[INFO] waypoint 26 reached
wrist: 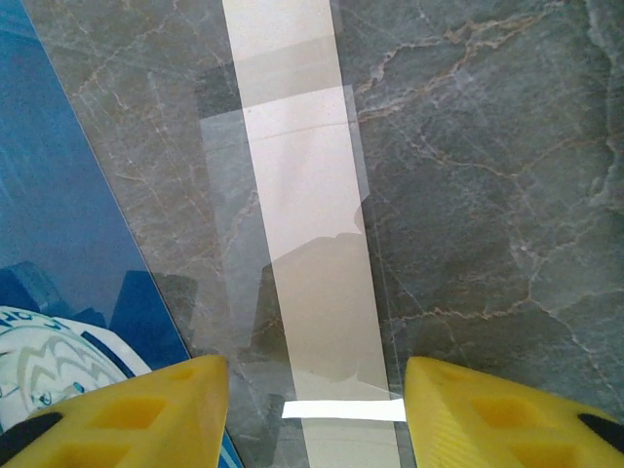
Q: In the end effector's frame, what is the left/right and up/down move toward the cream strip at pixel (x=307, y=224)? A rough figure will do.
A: The gripper is lined up with the cream strip at pixel (x=307, y=224) once it moves 0.00 m left and 0.03 m up.
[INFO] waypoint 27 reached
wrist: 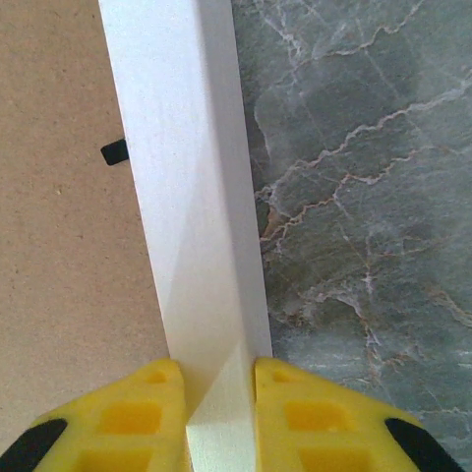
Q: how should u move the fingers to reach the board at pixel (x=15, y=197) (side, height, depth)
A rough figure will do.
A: The fingertips will meet the board at pixel (x=15, y=197) after a gripper-frame move of 0.06 m left, 0.03 m up and 0.04 m forward.
